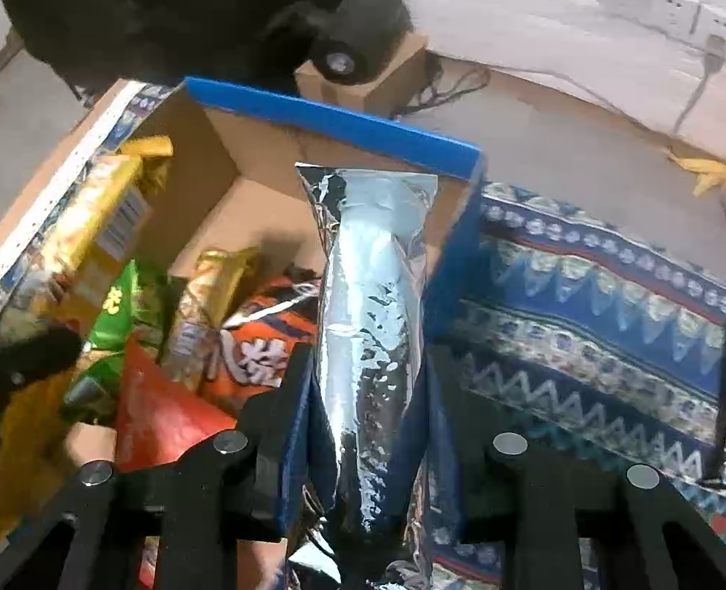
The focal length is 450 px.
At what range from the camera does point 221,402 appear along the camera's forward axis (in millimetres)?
219

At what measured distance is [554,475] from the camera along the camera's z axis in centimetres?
7.1

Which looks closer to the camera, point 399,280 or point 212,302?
point 399,280

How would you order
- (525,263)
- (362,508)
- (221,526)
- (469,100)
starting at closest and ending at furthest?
(221,526) < (362,508) < (525,263) < (469,100)

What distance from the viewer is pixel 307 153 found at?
0.28 m

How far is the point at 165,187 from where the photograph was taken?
306 millimetres

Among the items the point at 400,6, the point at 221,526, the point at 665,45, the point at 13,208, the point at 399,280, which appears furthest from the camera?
the point at 400,6

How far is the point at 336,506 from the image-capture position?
9.5cm

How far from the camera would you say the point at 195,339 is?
27.6 cm

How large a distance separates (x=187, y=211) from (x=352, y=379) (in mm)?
282

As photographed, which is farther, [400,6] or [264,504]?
[400,6]

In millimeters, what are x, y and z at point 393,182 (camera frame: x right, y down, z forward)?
(9, -34, 132)

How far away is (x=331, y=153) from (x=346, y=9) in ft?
2.05

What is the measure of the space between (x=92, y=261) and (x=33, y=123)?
1.56 meters

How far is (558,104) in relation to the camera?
2.625 ft

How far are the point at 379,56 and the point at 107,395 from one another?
0.73 m

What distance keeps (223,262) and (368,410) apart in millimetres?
228

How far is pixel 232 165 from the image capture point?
0.36 m

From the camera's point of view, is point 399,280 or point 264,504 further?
point 399,280

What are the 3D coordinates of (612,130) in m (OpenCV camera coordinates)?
(0.503, -0.318, 0.753)

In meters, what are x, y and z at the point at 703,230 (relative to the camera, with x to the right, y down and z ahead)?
(0.624, -0.100, 0.643)

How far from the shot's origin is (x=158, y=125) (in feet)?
0.91

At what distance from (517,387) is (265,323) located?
14.7 cm
